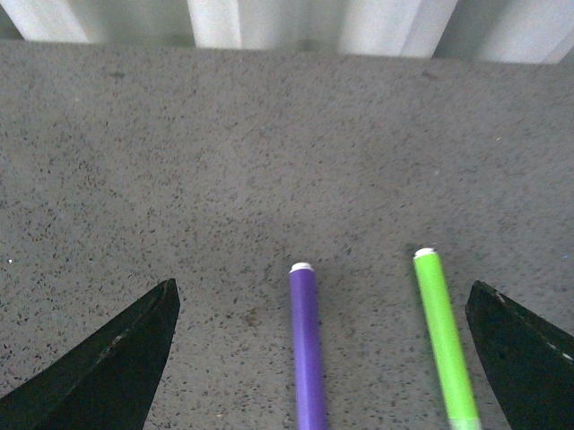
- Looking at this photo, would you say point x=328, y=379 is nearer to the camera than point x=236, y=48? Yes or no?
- yes
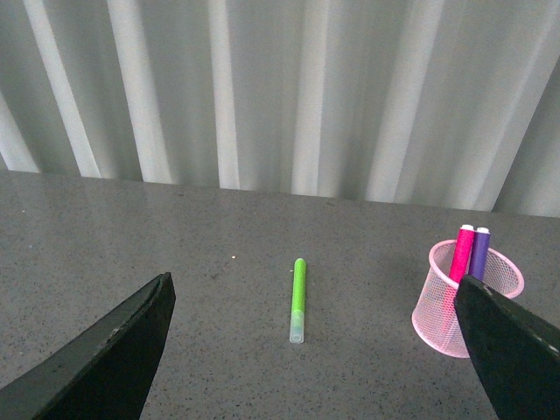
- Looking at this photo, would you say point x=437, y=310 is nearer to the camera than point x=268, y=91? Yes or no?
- yes
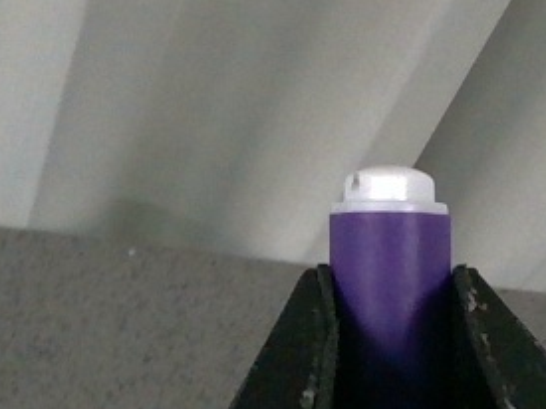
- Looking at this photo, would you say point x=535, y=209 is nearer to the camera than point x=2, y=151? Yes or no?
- no
